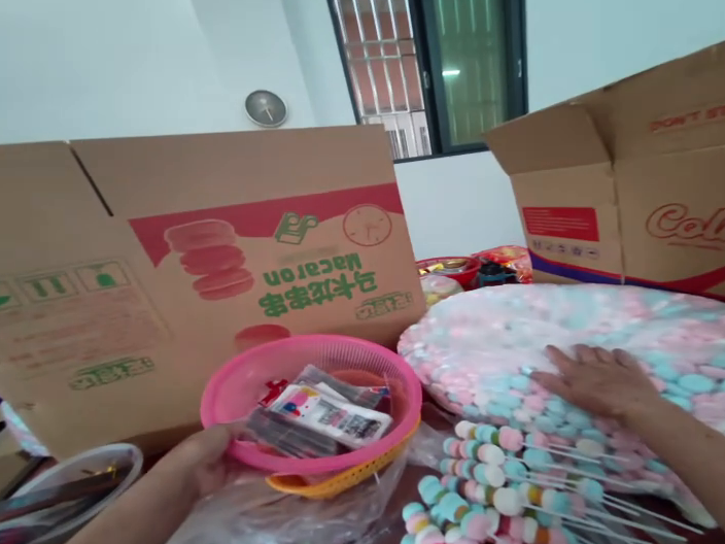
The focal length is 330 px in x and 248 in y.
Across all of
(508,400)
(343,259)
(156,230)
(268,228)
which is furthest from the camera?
(343,259)

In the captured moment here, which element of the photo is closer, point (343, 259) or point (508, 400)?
point (508, 400)

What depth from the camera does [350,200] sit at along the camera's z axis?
61.6cm

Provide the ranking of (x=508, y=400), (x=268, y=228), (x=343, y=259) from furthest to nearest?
(x=343, y=259) → (x=268, y=228) → (x=508, y=400)

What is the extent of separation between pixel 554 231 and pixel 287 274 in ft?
2.040

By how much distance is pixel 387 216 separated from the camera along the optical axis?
0.652 meters

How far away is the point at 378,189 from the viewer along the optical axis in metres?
0.630

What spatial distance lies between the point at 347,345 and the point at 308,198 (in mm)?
348

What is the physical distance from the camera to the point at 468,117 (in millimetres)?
2212

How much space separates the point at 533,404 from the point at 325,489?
0.951 feet

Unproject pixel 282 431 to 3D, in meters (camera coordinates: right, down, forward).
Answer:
(-0.105, 0.279, 0.419)

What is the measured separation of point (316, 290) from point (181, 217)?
10.51 inches

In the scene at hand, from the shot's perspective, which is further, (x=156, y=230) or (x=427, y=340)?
(x=427, y=340)

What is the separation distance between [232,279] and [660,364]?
62.8 cm

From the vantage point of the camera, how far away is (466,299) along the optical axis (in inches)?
28.35

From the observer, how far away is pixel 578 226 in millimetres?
689

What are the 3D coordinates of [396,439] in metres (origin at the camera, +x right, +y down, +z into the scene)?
(0.040, 0.261, 0.368)

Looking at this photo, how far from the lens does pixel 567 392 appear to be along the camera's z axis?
0.374 meters

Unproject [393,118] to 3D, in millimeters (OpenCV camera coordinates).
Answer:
(207, -1328, 2224)

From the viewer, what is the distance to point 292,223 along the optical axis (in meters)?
0.584

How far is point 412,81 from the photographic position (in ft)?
7.067

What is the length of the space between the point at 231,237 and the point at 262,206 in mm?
85
